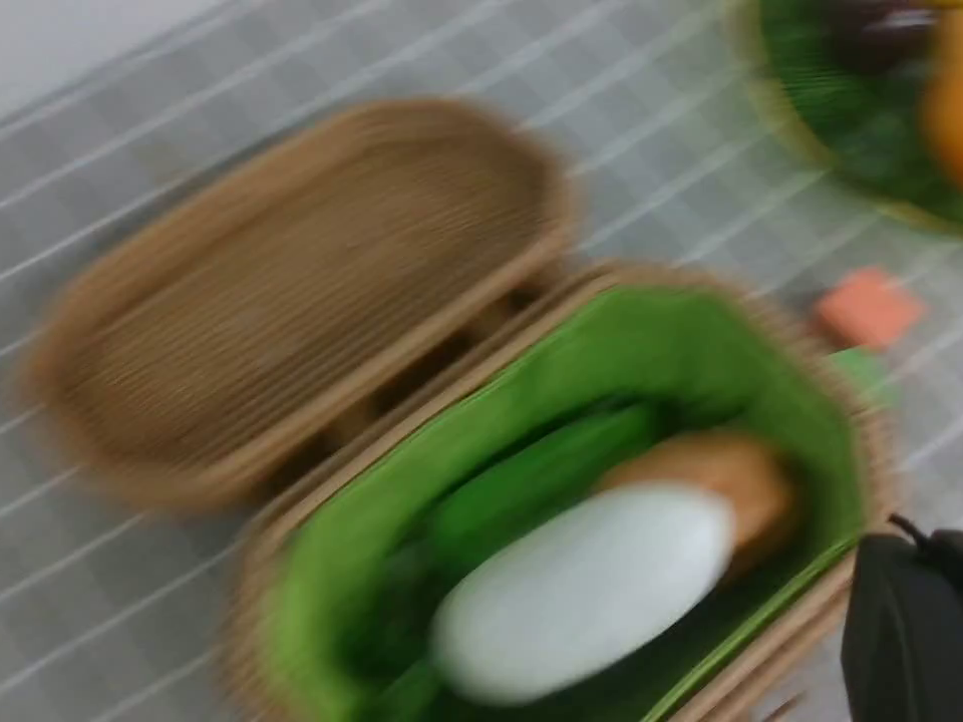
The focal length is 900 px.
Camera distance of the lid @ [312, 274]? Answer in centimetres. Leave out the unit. 45.3
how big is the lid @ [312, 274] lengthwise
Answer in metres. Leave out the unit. 0.251
